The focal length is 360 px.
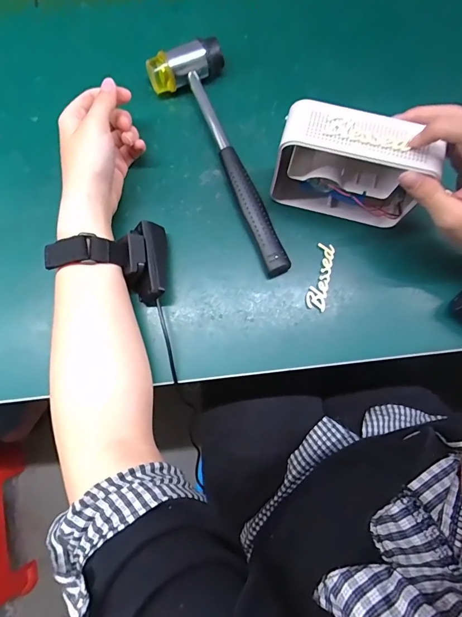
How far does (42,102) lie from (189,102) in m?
0.16

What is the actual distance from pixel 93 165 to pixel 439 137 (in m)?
0.27

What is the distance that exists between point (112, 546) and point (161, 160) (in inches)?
13.20

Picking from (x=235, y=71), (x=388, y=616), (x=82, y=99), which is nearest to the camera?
(x=388, y=616)

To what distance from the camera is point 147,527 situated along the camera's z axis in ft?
0.67

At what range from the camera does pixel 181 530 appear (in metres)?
0.20

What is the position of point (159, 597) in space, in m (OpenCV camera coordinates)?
(-0.033, 0.135, 0.167)

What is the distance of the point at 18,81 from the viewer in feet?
1.29

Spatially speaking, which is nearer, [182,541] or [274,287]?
[182,541]

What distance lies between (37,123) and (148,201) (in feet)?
0.50

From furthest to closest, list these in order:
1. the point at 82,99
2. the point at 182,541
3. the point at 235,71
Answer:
1. the point at 235,71
2. the point at 82,99
3. the point at 182,541

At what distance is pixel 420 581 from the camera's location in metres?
0.14

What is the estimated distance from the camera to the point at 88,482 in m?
0.26

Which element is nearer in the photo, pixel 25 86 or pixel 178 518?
pixel 178 518

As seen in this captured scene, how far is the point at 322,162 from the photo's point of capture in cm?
30.3

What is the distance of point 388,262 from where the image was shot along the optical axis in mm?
361

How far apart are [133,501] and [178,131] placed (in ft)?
1.13

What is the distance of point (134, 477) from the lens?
9.44 inches

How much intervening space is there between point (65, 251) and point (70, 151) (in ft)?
0.30

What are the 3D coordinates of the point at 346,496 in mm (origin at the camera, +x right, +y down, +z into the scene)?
(130, 212, 404)

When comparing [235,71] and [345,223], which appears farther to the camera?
[235,71]

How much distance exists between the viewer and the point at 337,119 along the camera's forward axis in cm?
27.3

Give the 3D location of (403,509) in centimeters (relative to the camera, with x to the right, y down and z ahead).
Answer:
(8.0, 9.4, 16.7)
